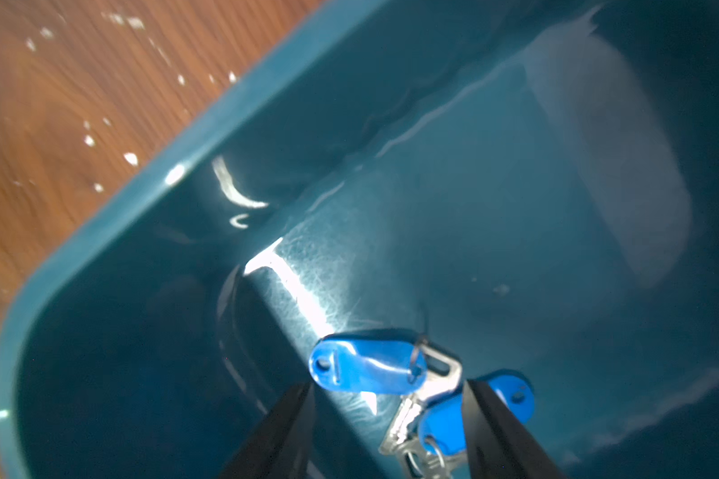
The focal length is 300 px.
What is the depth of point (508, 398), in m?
0.12
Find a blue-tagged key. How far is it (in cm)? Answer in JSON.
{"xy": [351, 365], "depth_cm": 12.2}
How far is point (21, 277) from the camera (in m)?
0.13
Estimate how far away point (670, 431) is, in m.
0.12
